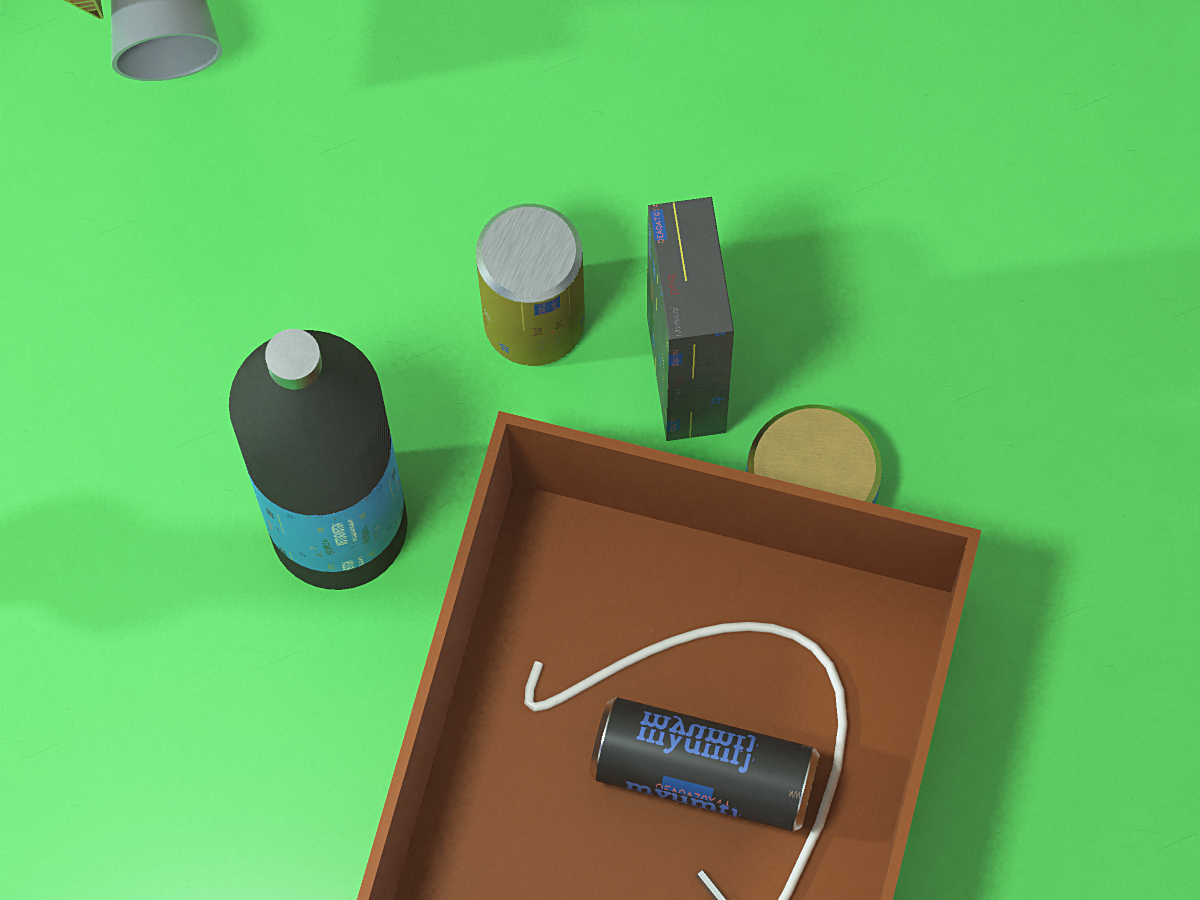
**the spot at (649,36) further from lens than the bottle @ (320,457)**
yes

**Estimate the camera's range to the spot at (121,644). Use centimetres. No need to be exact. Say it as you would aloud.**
two hundred sixteen centimetres

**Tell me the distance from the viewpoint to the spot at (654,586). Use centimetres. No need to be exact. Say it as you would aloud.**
two hundred sixteen centimetres

